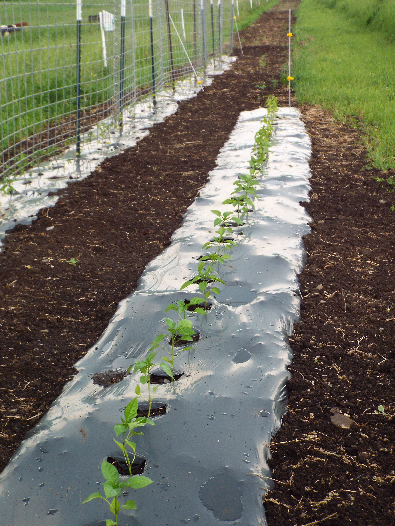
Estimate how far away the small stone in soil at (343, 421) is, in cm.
152.1
